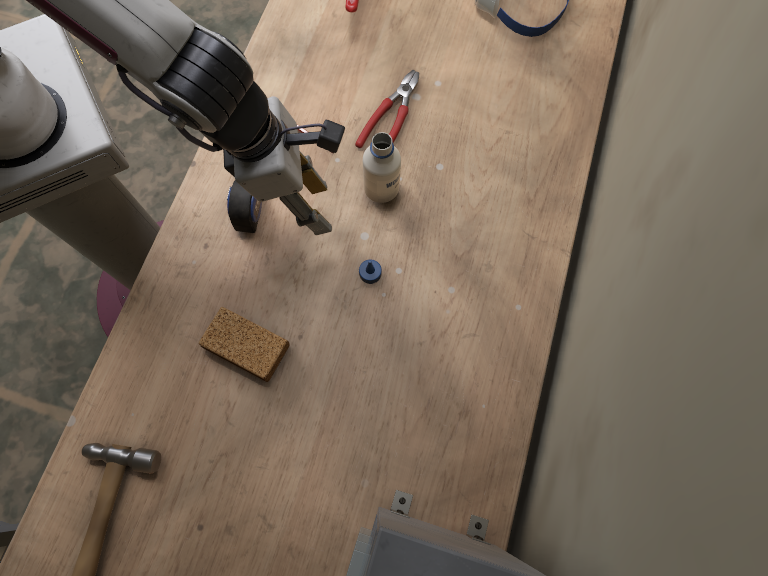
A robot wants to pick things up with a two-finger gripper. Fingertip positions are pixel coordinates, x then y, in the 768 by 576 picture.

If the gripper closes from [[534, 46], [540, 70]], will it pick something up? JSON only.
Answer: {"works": false, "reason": "misses"}

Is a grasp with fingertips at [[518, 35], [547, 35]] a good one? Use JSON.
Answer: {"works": false, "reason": "finger_hits_object"}

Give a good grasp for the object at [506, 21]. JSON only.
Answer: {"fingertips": [[529, 23], [536, 47]]}

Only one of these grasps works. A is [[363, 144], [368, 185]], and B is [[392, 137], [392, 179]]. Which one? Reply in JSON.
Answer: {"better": "B", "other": "slips"}

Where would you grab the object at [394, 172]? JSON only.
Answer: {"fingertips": [[357, 158], [407, 156]]}

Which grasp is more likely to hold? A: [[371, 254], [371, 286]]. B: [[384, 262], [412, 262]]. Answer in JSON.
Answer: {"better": "A", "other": "misses"}

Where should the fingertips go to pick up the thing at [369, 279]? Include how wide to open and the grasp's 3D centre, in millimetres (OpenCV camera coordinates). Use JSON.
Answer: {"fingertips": [[362, 255], [378, 284]], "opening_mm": 53, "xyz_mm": [-20, -26, 828]}

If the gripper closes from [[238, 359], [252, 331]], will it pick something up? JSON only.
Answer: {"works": false, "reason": "too_narrow"}

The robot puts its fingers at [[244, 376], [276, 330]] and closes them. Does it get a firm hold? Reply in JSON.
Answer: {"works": true}

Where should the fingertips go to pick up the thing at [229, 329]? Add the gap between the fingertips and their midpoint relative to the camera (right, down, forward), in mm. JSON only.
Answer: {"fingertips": [[231, 371], [261, 320]], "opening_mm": 83, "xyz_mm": [-197, 83, 803]}

